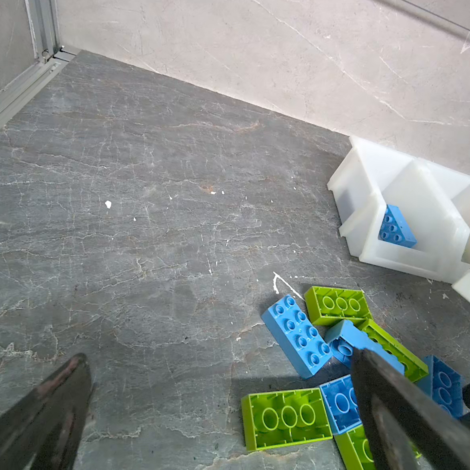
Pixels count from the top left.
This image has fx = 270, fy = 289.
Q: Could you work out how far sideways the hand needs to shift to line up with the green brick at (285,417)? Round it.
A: My estimate is 5 centimetres right.
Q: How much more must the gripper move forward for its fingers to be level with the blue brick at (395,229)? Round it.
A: 27 centimetres forward.
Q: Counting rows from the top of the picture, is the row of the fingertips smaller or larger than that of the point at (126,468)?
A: The row number is smaller for the fingertips.
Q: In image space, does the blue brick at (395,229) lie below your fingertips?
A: No.
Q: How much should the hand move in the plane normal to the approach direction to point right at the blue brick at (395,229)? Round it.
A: Shift 24 centimetres right and 10 centimetres down.
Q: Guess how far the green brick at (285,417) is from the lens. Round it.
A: I'd estimate 21 centimetres.
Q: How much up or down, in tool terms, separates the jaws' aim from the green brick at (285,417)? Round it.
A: It's 14 centimetres down.
